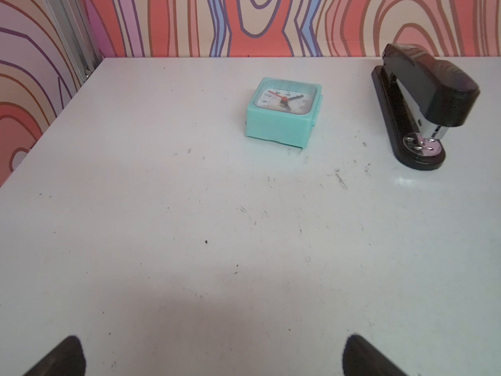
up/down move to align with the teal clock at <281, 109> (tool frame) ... Up by 48 millimetres.
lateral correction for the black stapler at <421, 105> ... Right.
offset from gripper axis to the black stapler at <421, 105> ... Right by 168 millimetres, then up by 55 millimetres.
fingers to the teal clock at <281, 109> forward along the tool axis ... 187 millimetres.
